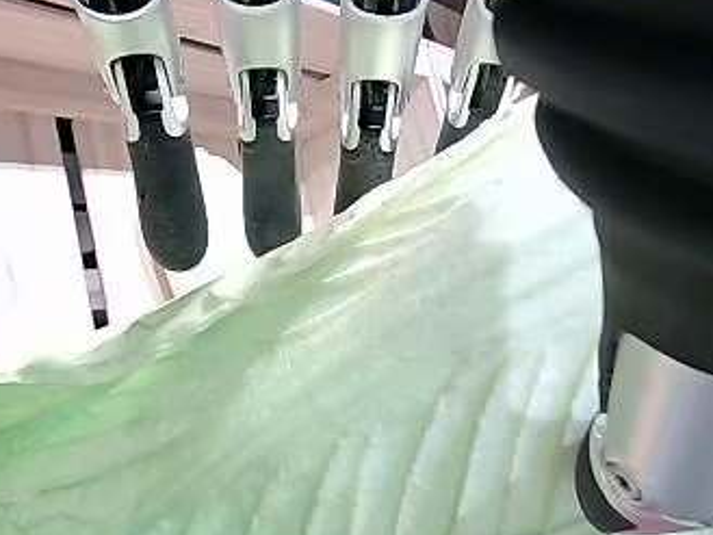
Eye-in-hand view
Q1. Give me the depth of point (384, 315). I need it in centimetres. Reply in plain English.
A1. Point (384, 315) has a depth from the camera of 13.6 centimetres.

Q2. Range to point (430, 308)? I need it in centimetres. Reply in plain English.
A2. Point (430, 308) sits 13.4 centimetres from the camera.

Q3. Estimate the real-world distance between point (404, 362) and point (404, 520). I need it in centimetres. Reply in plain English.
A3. The Euclidean distance from point (404, 362) to point (404, 520) measures 2.9 centimetres.

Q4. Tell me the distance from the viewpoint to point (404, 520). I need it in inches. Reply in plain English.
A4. The distance between the lens and point (404, 520) is 5.0 inches.

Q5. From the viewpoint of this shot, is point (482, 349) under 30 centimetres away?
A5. yes

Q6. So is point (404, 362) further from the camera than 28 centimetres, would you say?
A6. no

